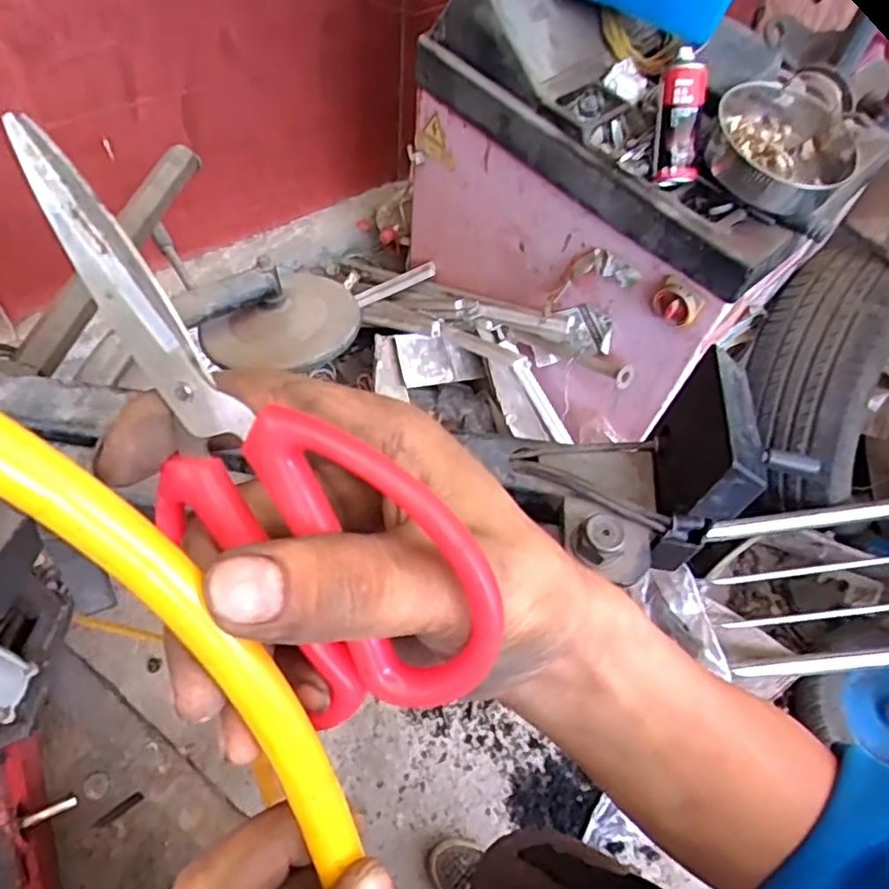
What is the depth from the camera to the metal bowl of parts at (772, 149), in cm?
105.1
